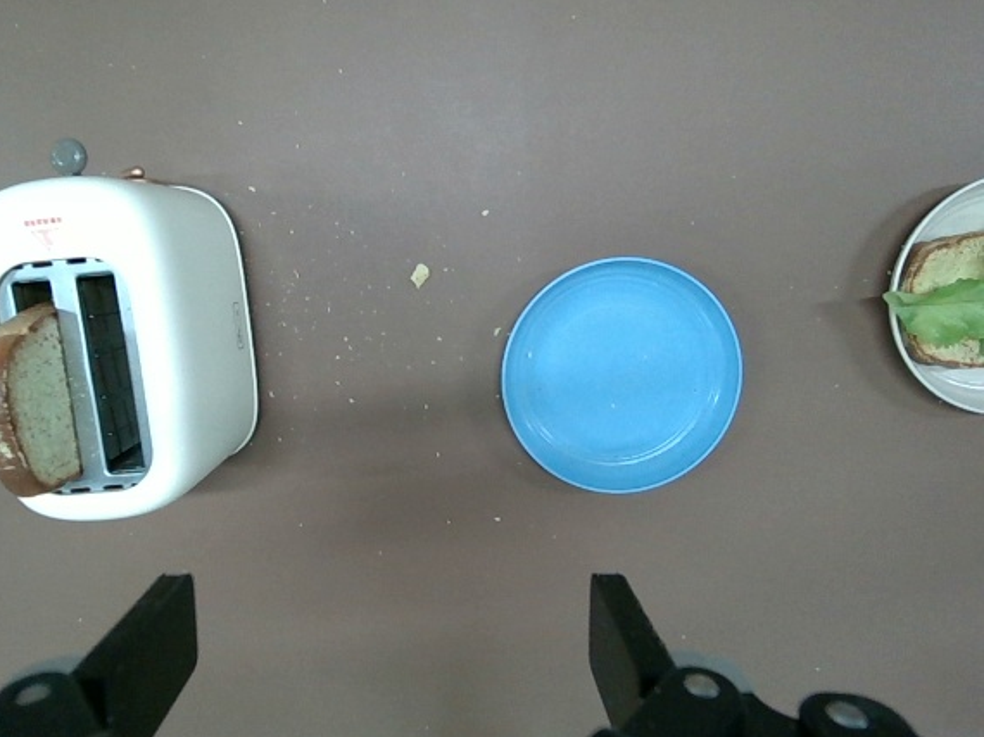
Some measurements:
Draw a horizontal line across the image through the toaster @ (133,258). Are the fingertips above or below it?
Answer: below
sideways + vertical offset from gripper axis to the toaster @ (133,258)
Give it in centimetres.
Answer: left 17.7, up 8.8
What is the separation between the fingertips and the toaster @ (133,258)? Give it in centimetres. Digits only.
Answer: 32.1
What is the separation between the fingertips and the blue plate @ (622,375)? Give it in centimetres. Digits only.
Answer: 43.8
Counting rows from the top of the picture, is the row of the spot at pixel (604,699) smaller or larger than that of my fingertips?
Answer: larger
